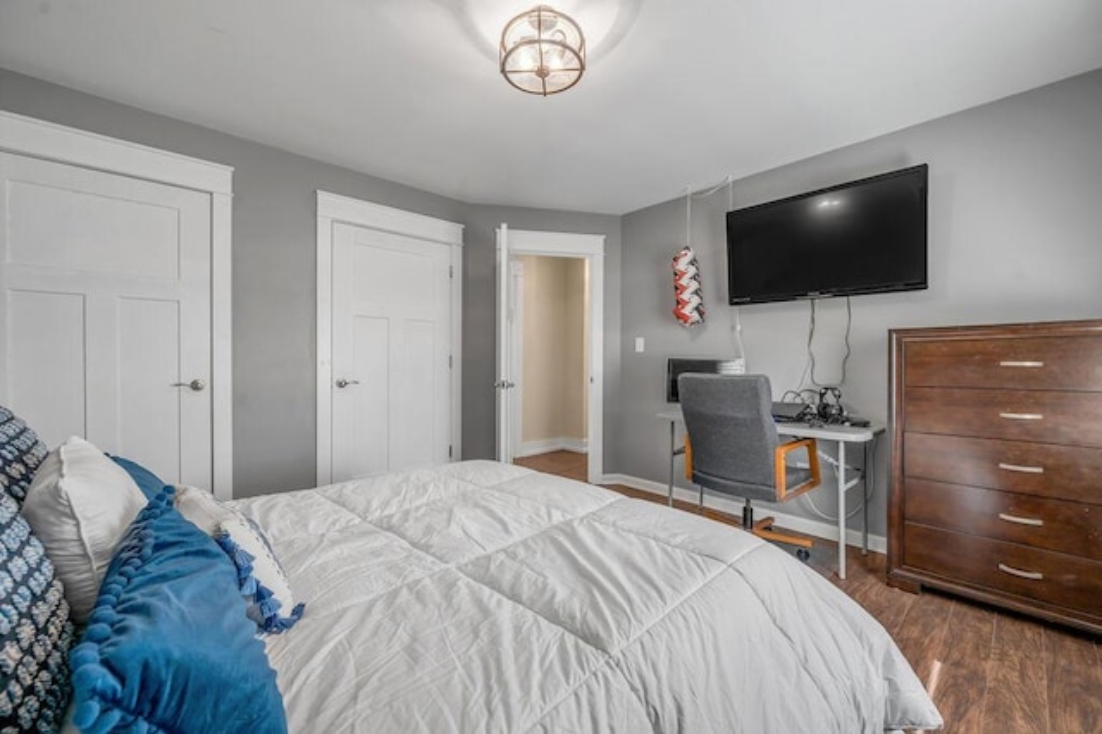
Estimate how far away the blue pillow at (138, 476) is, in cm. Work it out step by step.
Endpoints: (109, 454), (151, 499)
True span ~ 16.2 cm
Span in the image = sqrt((151 - 109)**2 + (499 - 454)**2) = 62 px
Focal length ~ 470 px
Depth = focal length * true span / span in the image = 470 * 16.2 / 62 = 122.8 cm
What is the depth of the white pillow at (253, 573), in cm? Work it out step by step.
Endpoints: (226, 519), (289, 629)
True span ~ 25.0 cm
Span in the image = sqrt((289 - 226)**2 + (629 - 519)**2) = 127 px
Depth = focal length * true span / span in the image = 470 * 25.0 / 127 = 92.5 cm
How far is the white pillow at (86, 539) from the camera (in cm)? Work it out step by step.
Endpoints: (136, 483), (70, 611)
True span ~ 23.3 cm
Span in the image = sqrt((136 - 70)**2 + (611 - 483)**2) = 144 px
Depth = focal length * true span / span in the image = 470 * 23.3 / 144 = 76.0 cm
